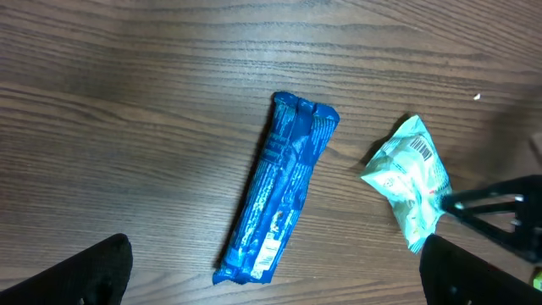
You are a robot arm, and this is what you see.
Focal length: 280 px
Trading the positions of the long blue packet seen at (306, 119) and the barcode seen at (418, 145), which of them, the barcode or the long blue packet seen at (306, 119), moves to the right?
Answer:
the long blue packet
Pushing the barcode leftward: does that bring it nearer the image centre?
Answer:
yes
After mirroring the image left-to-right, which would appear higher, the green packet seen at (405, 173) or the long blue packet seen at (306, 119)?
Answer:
the long blue packet
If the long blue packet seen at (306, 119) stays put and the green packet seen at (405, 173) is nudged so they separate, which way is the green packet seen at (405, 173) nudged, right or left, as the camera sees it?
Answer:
right
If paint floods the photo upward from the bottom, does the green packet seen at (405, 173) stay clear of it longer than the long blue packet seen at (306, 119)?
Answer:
no
